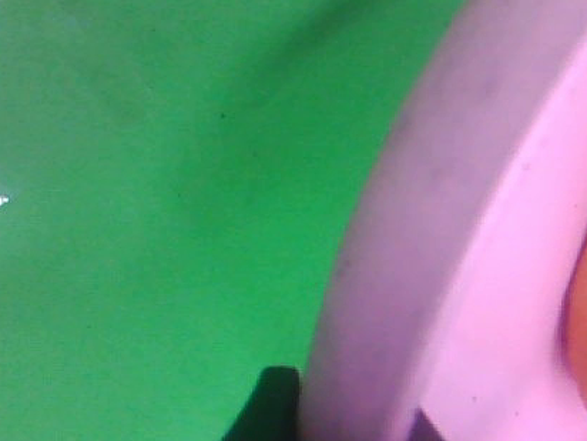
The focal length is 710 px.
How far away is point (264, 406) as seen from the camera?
10.0 centimetres

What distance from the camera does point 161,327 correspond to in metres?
0.25

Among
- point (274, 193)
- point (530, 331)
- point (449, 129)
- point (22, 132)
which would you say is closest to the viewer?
point (449, 129)

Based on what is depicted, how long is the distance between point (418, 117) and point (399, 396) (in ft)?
0.11

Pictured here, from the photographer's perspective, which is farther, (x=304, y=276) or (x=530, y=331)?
(x=304, y=276)

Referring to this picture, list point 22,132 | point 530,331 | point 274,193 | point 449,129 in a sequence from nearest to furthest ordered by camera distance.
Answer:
point 449,129, point 530,331, point 22,132, point 274,193

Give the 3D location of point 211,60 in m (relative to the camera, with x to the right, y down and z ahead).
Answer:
(-0.026, -0.051, 0.229)

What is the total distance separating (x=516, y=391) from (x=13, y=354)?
152 millimetres

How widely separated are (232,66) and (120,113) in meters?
0.04

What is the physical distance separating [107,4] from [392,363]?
160mm

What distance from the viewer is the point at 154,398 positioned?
0.26 meters

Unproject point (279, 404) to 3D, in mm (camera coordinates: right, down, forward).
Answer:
(-2, 26, 101)

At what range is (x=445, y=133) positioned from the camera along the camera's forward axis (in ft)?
0.28

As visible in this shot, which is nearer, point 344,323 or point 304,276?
point 344,323

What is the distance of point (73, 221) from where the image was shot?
222 millimetres

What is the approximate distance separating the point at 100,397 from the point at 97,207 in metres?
0.07

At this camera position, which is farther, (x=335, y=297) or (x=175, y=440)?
(x=175, y=440)

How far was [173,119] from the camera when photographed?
0.23 m

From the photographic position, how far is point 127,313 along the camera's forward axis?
241mm

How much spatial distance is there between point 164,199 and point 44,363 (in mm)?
64

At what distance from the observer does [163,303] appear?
9.70 inches

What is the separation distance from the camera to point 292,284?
0.27 m

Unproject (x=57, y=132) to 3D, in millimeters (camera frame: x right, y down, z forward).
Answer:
(-68, -25, 211)
